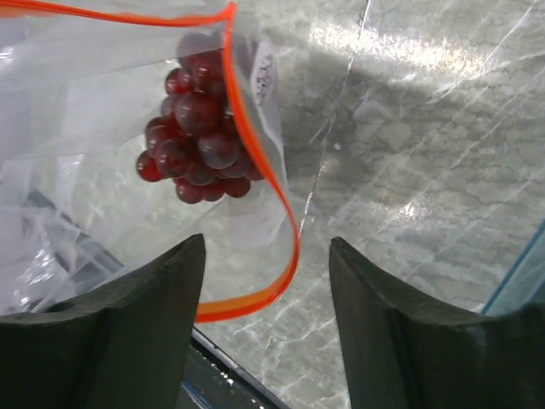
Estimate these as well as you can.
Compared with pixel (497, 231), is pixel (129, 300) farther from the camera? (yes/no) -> no
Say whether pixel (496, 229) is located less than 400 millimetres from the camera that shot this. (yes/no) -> yes
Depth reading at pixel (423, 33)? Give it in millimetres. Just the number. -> 206
